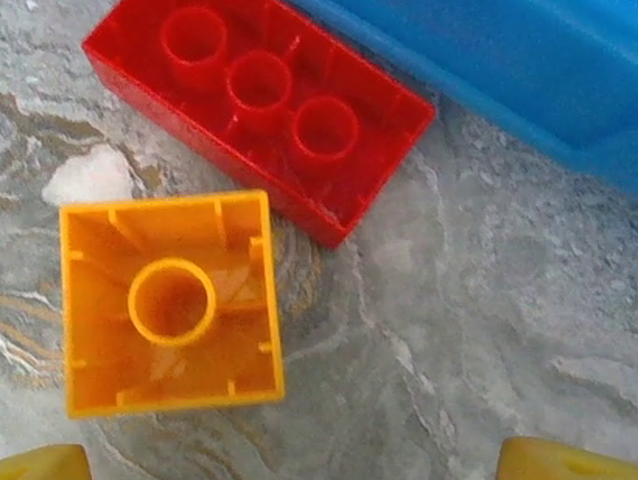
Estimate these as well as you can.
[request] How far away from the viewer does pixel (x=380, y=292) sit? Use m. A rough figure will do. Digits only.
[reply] 0.14
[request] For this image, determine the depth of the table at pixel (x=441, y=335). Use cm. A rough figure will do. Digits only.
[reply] 14
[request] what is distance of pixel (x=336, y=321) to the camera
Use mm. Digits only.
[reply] 134
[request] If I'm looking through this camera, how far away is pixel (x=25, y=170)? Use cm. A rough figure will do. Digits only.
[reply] 13
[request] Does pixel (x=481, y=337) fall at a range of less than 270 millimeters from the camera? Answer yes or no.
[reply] yes
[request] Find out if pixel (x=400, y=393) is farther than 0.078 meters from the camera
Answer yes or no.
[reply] yes
